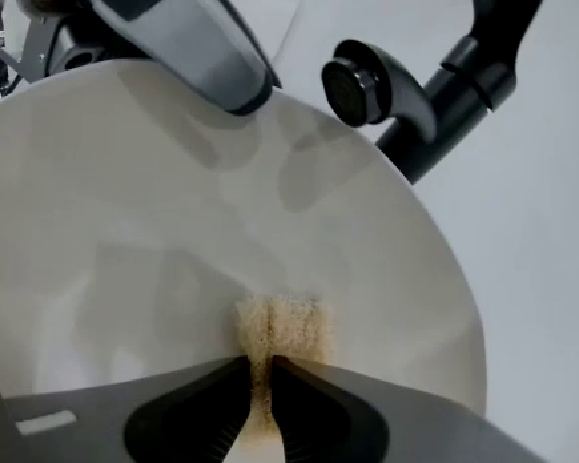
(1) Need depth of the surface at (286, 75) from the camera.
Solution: Approximately 0.251 m.
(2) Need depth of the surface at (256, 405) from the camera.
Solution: Approximately 0.093 m.
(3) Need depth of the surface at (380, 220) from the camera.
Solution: Approximately 0.107 m.
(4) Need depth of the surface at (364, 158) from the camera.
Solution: Approximately 0.101 m.
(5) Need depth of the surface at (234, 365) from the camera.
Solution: Approximately 0.087 m.
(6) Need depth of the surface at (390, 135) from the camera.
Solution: Approximately 0.121 m.
